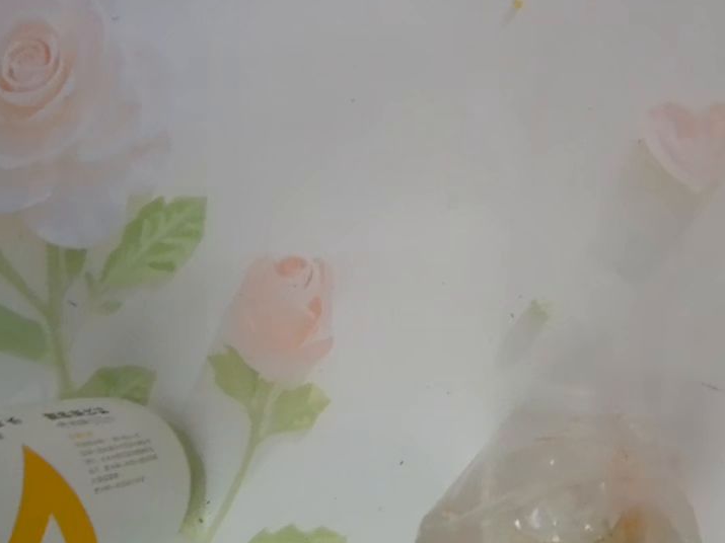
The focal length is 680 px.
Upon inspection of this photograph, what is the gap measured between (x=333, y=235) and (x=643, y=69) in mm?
138

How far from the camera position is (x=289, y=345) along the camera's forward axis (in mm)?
295

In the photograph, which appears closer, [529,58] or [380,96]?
[529,58]

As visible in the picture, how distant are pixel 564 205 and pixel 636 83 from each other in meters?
0.052

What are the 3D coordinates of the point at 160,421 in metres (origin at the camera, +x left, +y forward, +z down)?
(0.077, 0.301, 0.058)

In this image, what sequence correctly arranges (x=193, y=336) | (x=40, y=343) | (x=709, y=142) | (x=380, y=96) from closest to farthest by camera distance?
(x=709, y=142) → (x=380, y=96) → (x=193, y=336) → (x=40, y=343)

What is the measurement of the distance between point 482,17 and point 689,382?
157 mm

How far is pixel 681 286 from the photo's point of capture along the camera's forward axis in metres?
0.238

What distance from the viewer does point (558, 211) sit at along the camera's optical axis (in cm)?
25.8

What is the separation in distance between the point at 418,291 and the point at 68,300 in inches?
6.01

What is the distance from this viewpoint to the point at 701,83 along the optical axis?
24.2 cm

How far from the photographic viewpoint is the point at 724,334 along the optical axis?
0.231 meters

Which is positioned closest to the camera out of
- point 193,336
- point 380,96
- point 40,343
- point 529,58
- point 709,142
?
point 709,142

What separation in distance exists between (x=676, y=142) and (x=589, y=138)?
0.110ft

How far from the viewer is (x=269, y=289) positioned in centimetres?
30.0

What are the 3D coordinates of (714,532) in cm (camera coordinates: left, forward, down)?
(-13.0, 22.5, 9.1)

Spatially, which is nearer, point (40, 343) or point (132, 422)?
point (132, 422)

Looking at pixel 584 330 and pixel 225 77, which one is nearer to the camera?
pixel 584 330

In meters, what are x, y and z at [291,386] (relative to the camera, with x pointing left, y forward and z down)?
(0.026, 0.293, 0.045)

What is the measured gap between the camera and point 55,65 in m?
0.344

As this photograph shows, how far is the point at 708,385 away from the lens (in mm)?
231

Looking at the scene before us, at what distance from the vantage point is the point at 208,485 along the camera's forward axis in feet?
0.994

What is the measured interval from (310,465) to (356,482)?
2.0 cm
